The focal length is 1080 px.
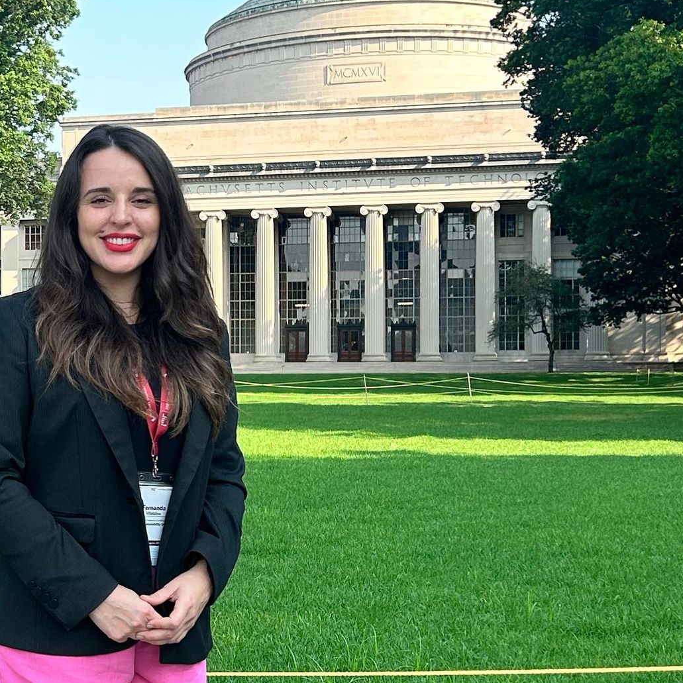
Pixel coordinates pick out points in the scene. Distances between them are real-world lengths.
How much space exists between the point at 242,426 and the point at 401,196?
53.1 meters

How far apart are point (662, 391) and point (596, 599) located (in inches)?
1529

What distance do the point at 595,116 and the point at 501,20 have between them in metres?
11.6

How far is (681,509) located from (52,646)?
11709 mm

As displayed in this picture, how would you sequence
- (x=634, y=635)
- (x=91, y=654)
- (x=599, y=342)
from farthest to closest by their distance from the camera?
(x=599, y=342) → (x=634, y=635) → (x=91, y=654)

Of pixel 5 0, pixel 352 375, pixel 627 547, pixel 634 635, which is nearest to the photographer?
pixel 634 635

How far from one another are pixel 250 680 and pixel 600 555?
203 inches

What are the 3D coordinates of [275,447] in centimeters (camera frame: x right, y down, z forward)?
(-135, 219, 2225)

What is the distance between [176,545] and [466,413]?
29981mm

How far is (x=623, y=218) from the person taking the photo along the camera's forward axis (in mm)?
30783

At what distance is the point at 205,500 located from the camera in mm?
4011

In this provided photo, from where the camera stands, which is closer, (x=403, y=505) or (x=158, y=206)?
(x=158, y=206)

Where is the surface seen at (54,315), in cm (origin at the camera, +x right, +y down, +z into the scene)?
(-101, -9, 379)

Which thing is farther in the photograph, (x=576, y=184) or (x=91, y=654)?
(x=576, y=184)

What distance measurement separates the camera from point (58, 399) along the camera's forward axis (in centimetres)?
368

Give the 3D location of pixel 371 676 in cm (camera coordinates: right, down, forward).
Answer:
(19, 213, 687)

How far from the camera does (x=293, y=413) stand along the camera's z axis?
34.1 meters

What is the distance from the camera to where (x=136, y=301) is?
4132 millimetres

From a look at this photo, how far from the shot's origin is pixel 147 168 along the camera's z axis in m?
3.97

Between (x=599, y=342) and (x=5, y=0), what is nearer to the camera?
(x=5, y=0)

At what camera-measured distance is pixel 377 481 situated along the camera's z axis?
16.6m

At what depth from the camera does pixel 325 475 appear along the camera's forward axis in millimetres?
17396

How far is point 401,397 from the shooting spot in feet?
143
